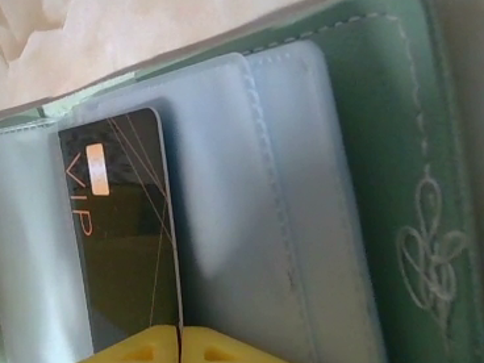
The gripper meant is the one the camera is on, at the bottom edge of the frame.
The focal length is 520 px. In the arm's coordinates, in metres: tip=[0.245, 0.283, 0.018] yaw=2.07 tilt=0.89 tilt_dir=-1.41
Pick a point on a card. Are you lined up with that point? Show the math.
Card: pixel (126, 233)
Going straight down, the gripper lands at: (218, 337)
Gap right in the image ~ -0.022 m
Gap up in the image ~ 0.016 m
Image right, in the arm's axes = (cos(yaw), sin(yaw)) = (cos(2.07), sin(2.07)) = (-0.479, 0.878)
Image up, in the arm's axes = (-sin(yaw), cos(yaw)) = (-0.878, -0.479)
Move = gap right * image right + gap up * image up = -0.022 * (-0.479, 0.878) + 0.016 * (-0.878, -0.479) = (-0.004, -0.027) m
Target = tip + move = (0.245, 0.283) + (-0.004, -0.027) = (0.241, 0.256) m
Length of the move = sqrt((-0.004)**2 + (-0.027)**2) = 0.027 m
Lined up (within 0.02 m)? 0.027 >= 0.02, so no
